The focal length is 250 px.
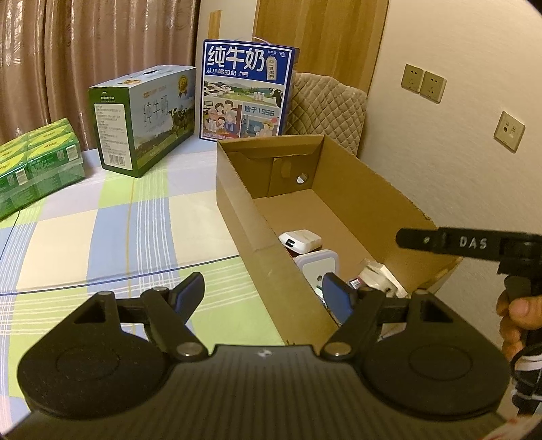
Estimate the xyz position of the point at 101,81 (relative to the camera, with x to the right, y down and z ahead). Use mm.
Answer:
(-906, -750, 1048)

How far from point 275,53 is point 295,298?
0.519 meters

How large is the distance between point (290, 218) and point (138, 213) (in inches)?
11.04

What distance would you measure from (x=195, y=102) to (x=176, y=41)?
874 mm

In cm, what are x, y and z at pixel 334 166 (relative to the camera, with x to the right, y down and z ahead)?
(13.3, -9.2, 46.1)

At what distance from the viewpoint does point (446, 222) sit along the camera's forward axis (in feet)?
2.222

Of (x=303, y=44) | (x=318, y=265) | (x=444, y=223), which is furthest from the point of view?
(x=444, y=223)

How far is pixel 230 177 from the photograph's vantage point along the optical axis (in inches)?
13.39

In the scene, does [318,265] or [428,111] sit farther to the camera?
[428,111]

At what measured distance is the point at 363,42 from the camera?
69.8cm

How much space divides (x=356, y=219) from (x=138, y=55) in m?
1.364

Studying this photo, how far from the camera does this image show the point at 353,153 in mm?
900

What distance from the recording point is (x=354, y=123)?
2.717 feet

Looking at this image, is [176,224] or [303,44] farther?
[303,44]

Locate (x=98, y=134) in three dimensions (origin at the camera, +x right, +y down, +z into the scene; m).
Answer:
(-0.369, -0.179, 0.455)

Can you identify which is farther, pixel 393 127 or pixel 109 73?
pixel 109 73

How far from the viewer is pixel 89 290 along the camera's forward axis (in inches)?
11.35

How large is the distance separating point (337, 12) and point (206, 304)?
873mm

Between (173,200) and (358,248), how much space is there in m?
0.352

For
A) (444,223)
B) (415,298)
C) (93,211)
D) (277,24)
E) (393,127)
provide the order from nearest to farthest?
(415,298) < (93,211) < (277,24) < (444,223) < (393,127)

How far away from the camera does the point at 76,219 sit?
1.257 feet

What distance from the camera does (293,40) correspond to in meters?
0.618

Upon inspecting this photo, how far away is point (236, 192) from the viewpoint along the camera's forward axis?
0.324m
